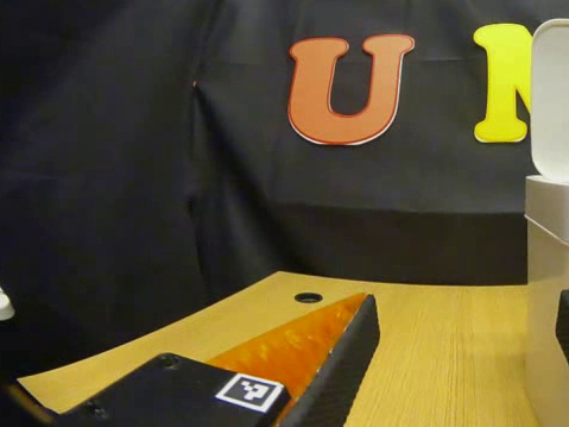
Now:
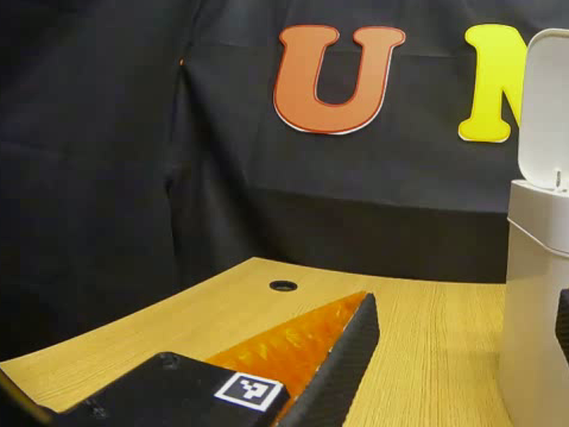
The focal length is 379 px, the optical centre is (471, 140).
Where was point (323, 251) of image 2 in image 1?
[349, 262]
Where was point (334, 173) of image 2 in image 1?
[354, 182]
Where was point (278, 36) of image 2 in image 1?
[288, 51]
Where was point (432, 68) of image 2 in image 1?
[444, 72]
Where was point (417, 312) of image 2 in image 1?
[443, 317]
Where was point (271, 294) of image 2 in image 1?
[296, 306]
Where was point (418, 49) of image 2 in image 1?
[428, 54]
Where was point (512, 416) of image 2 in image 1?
[541, 419]
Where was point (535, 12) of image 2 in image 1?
[542, 8]
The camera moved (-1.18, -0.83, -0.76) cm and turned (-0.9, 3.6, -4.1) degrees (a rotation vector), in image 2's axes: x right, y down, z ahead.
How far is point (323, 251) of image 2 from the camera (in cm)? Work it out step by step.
In image 1: (349, 262)
Lens distortion: too large to triangulate
Depth by eye ≈ 74.1 cm
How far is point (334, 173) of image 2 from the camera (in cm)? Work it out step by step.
In image 1: (354, 182)
Lens distortion: too large to triangulate
Depth by eye ≈ 75.7 cm
